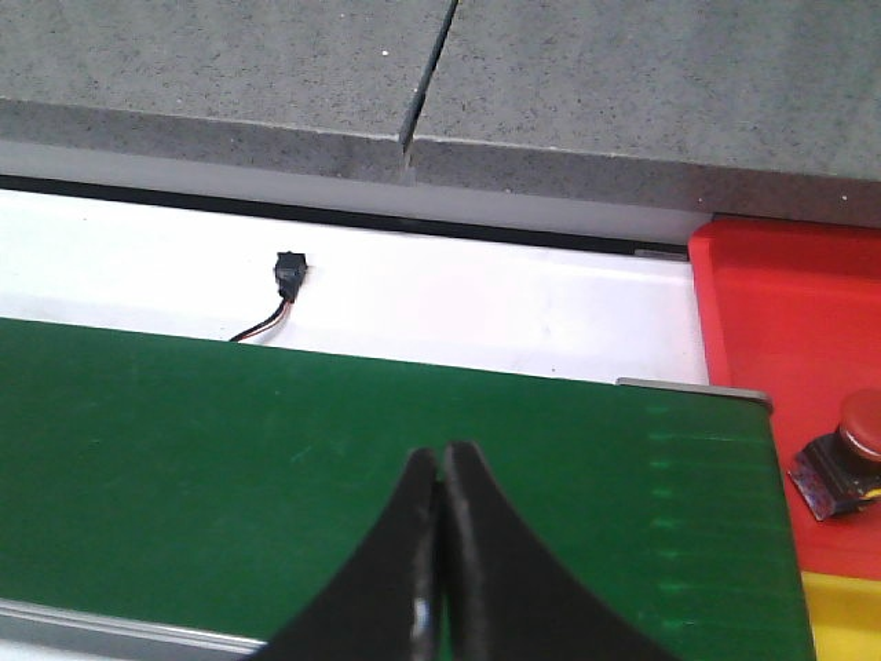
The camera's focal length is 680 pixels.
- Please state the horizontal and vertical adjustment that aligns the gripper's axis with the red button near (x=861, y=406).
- Right 20.8 cm and down 9.2 cm.
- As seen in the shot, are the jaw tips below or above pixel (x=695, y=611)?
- Above.
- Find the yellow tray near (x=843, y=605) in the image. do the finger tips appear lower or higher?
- Higher.
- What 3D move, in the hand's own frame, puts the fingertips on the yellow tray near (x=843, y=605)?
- Right 19.5 cm, down 18.0 cm and forward 16.7 cm.
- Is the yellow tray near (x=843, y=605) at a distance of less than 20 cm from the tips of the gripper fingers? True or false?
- False.
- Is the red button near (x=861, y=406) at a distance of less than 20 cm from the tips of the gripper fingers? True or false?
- False.
